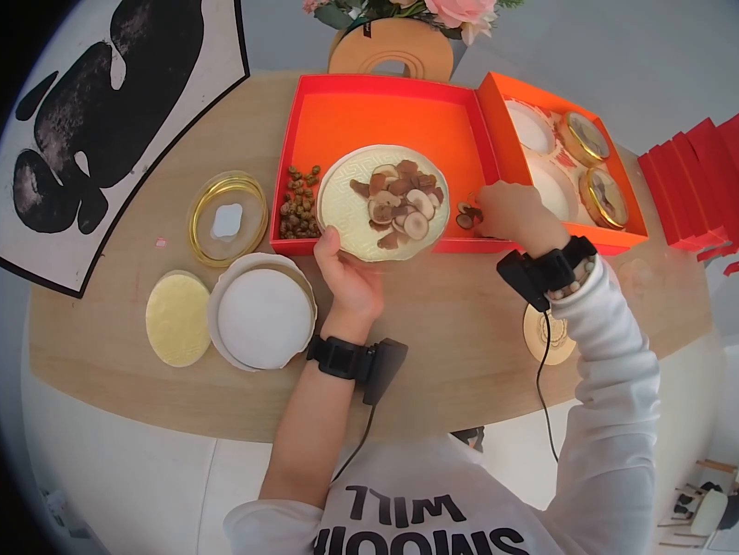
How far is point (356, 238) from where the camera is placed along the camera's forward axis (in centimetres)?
23.1

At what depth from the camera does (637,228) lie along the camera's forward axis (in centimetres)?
31.4

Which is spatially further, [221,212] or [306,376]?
[221,212]

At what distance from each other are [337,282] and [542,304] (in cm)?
20.8

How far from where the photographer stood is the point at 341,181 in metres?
0.245

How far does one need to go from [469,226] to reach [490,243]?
37 mm

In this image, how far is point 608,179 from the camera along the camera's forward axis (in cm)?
34.8

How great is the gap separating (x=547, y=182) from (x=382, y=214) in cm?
30.2

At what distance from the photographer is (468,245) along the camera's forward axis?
34.9 centimetres

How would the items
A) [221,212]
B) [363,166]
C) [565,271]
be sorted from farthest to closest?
[221,212], [363,166], [565,271]

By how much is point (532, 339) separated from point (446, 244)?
0.174m

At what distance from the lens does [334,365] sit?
252mm

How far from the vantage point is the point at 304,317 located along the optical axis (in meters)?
0.289

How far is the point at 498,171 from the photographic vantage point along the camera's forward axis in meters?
0.338

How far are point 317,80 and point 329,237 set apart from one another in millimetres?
309

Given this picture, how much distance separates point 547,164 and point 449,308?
278 mm

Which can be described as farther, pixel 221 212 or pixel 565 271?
pixel 221 212

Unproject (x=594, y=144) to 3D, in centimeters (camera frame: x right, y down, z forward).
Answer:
(39.8, -25.1, 35.6)

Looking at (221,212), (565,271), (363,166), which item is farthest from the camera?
(221,212)

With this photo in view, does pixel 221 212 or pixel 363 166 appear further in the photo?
pixel 221 212

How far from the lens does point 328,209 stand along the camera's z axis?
0.239 m

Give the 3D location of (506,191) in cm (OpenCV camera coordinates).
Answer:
(13.9, -9.1, 26.1)

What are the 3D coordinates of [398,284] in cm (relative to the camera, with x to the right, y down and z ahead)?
(3.3, 0.8, 32.9)
